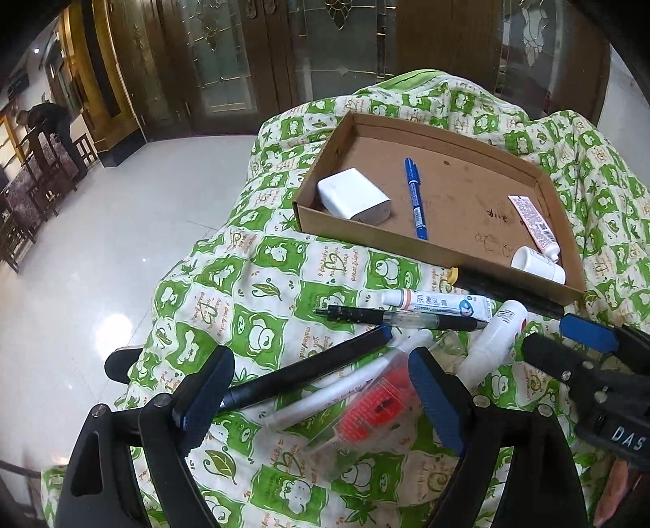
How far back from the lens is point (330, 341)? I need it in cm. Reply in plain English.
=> Roughly 16.8 cm from the viewpoint.
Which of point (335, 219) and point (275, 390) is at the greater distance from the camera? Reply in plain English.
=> Point (335, 219), it's more distant.
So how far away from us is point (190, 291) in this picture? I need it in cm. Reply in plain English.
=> It's 18.9 cm away.
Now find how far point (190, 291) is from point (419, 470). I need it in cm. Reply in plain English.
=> It comes to 21.9 cm.
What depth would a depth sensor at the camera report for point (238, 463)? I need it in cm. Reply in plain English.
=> 11.7 cm from the camera.
